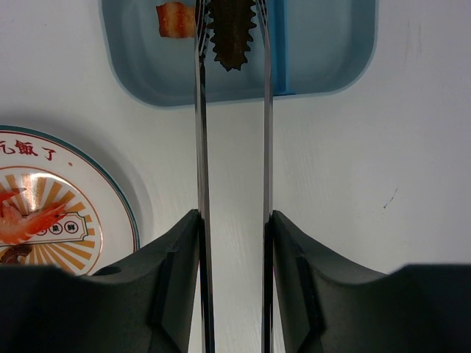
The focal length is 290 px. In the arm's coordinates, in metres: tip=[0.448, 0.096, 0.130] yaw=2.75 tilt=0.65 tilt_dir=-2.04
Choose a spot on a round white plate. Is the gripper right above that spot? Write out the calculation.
Round white plate: at (97, 233)
Going straight down, the gripper lands at: (229, 171)
Offset right in the picture ≈ -0.124 m
Offset up in the picture ≈ -0.054 m
Picture right, in the arm's axes = (cos(yaw), sin(yaw)) = (cos(2.75), sin(2.75)) = (-0.924, 0.382)
Picture up, in the arm's axes = (-sin(yaw), cos(yaw)) = (-0.382, -0.924)
Move = offset right · picture right + offset up · picture up = -0.124 · (-0.924, 0.382) + (-0.054) · (-0.382, -0.924) = (0.135, 0.003) m
Goal = tip + move = (0.448, 0.096) + (0.135, 0.003) = (0.583, 0.099) m
Distance to move = √(0.135² + 0.003²) = 0.135 m
Lined up (within 0.02 m)? 0.135 ≥ 0.02, so no
